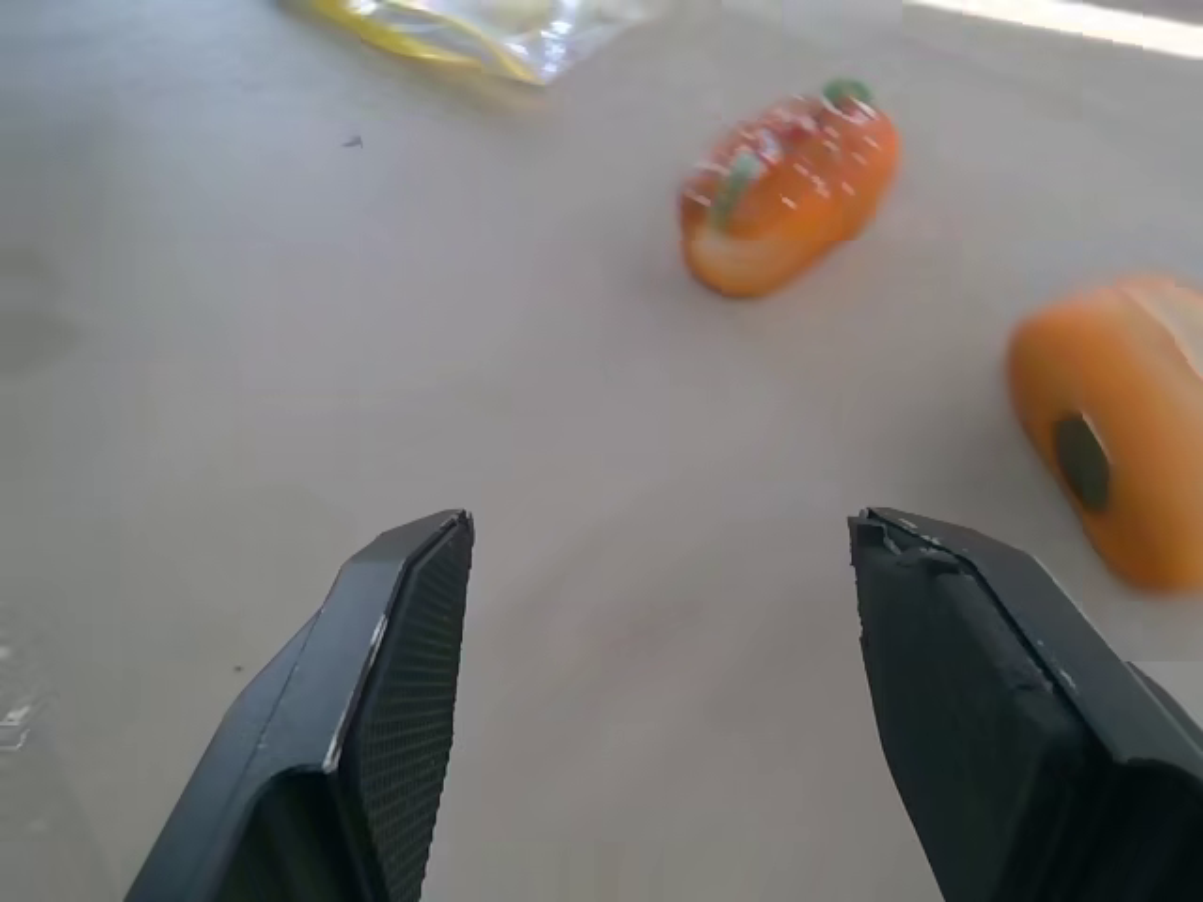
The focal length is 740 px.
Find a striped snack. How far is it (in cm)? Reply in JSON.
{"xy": [784, 183], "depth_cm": 19.6}
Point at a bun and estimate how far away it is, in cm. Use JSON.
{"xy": [1109, 425], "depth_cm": 15.4}
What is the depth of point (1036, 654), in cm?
6.3
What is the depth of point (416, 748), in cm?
7.2
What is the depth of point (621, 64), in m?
0.307
